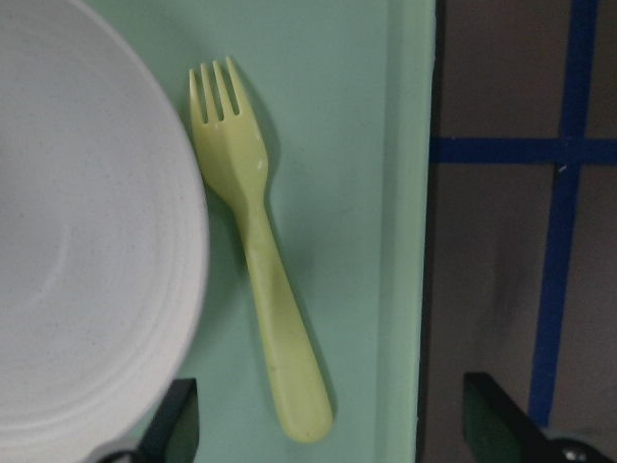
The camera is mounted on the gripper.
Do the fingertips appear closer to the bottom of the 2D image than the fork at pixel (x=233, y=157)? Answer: Yes.
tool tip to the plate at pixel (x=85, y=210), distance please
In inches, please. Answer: It measures 4.6 inches.
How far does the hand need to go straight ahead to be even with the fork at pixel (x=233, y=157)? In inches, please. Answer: Around 1.1 inches forward.
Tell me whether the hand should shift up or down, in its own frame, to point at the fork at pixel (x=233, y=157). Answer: Move up.
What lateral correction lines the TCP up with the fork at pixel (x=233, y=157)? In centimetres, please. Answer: 3.5 centimetres left, more or less.
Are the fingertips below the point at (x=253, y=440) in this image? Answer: No.
